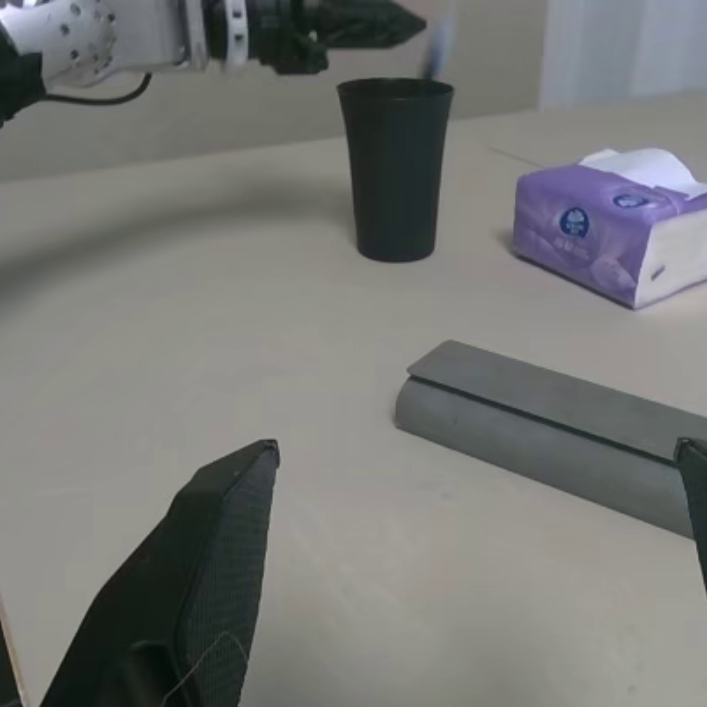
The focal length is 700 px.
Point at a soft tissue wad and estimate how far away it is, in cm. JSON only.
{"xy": [625, 224], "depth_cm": 45.4}
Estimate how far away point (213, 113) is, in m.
1.038
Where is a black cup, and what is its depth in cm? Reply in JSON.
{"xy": [398, 118], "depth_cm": 46.1}
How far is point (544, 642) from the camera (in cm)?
25.4
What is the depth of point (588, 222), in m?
0.477
